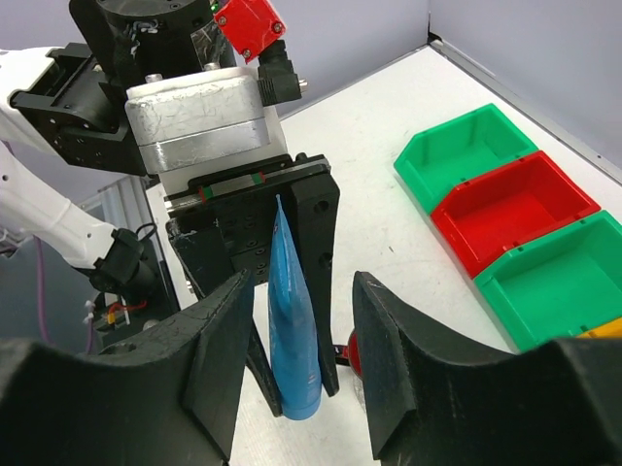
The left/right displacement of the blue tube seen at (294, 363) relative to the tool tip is 0.4 cm left.
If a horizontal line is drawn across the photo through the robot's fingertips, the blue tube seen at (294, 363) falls below it.
